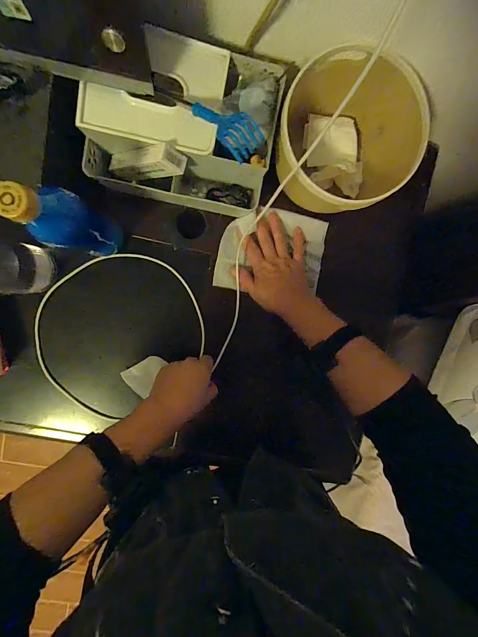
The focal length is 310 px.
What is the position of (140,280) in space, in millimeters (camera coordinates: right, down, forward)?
(-174, -68, 544)

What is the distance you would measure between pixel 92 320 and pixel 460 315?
29.52 inches

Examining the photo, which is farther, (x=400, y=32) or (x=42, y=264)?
(x=400, y=32)

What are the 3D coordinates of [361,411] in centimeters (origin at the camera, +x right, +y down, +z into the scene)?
(14.0, 10.6, 35.0)

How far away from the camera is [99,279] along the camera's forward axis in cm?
52.1

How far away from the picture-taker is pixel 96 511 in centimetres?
33.0

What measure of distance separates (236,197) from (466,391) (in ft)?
2.172

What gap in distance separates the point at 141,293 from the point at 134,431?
0.260 metres

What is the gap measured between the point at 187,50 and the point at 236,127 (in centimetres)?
13.8

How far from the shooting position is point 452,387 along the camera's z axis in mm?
701

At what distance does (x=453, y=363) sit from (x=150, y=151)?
738 mm

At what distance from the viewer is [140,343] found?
555 mm

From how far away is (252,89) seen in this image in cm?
36.1

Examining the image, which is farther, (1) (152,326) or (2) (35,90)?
(1) (152,326)

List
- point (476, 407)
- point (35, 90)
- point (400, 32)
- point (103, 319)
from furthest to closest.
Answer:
1. point (476, 407)
2. point (400, 32)
3. point (103, 319)
4. point (35, 90)

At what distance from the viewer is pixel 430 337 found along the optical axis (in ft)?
2.317

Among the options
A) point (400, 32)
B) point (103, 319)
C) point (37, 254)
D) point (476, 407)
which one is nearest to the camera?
point (37, 254)

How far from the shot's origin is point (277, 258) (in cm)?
47.7

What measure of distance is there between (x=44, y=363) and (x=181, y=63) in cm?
45.5

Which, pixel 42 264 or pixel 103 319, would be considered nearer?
pixel 42 264

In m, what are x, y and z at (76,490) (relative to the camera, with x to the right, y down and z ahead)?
(-0.171, 0.182, 0.324)

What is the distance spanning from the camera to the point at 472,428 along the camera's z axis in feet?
2.325

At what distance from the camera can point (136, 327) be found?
0.551 m
